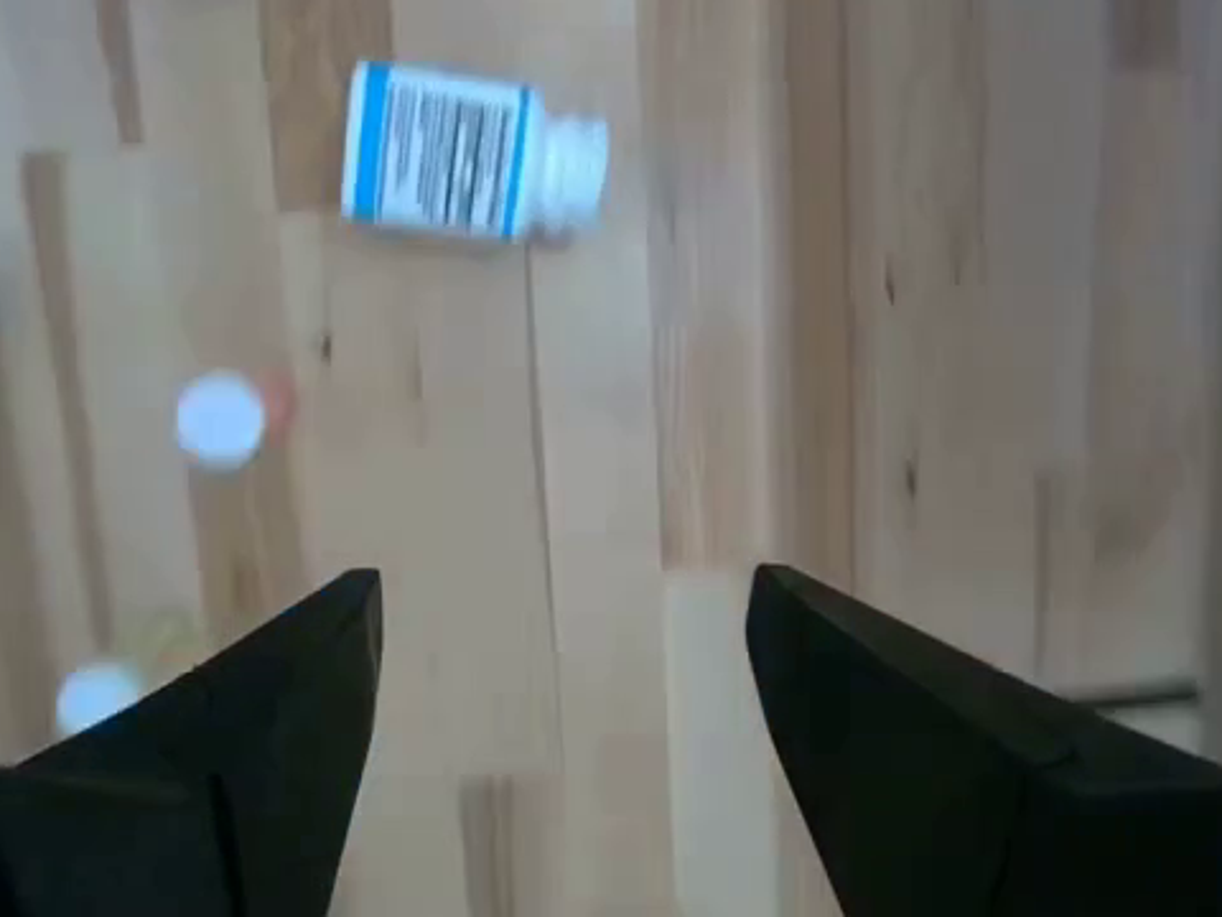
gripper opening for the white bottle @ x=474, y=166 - 47 mm
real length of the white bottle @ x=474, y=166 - 82 mm
